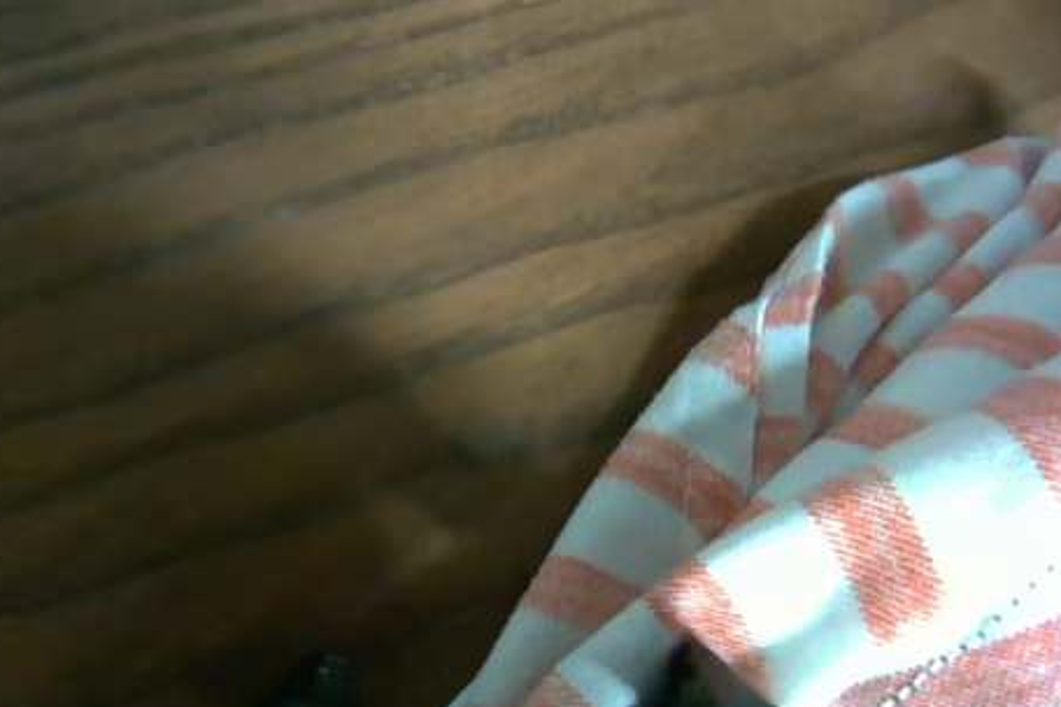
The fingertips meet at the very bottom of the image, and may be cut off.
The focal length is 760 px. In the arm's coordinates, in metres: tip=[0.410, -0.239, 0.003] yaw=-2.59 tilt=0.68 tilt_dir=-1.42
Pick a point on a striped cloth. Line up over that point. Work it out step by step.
Striped cloth: at (908, 510)
Going straight down, the gripper lands at: (479, 681)
Error right in the image ~ 0.044 m
Error up in the image ~ 0.021 m
Image right, in the arm's axes = (cos(yaw), sin(yaw)) = (cos(-2.59), sin(-2.59)) = (-0.852, -0.524)
Image up, in the arm's axes = (-sin(yaw), cos(yaw)) = (0.524, -0.852)
Move = error right * image right + error up * image up = 0.044 * (-0.852, -0.524) + 0.021 * (0.524, -0.852) = (-0.026, -0.041) m
New position = tip + move = (0.410, -0.239) + (-0.026, -0.041) = (0.384, -0.280) m
Length of the move = sqrt((-0.026)**2 + (-0.041)**2) = 0.049 m
Lined up before the move (within 0.02 m)? 0.049 >= 0.02, so no
